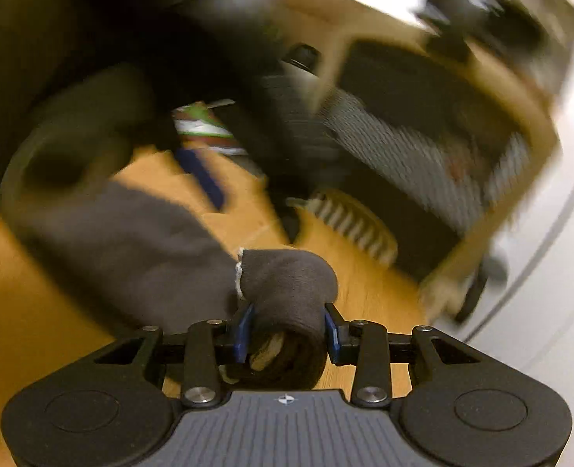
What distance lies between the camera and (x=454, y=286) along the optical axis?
0.45 metres

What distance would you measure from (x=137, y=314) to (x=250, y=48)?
161 mm

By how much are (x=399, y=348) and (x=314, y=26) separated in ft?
7.05

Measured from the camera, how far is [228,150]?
618 mm

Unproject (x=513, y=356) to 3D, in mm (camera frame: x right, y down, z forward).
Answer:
(639, 340, 574)

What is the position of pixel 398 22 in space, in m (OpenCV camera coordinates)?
(0.182, -0.349, 0.358)

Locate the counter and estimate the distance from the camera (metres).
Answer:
(49,307), 0.123 metres

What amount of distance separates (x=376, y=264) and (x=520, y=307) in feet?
2.20

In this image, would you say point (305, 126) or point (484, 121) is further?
point (484, 121)

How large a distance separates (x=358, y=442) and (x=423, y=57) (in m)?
0.50

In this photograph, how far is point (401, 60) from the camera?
0.39m

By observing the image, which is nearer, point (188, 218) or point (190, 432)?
point (190, 432)

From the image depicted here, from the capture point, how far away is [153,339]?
8.0 centimetres

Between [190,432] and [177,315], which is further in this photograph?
[177,315]

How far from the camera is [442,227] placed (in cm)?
45.0

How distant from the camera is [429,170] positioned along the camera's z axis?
0.44m

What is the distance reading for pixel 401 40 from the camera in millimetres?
369

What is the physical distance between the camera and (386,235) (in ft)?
1.61
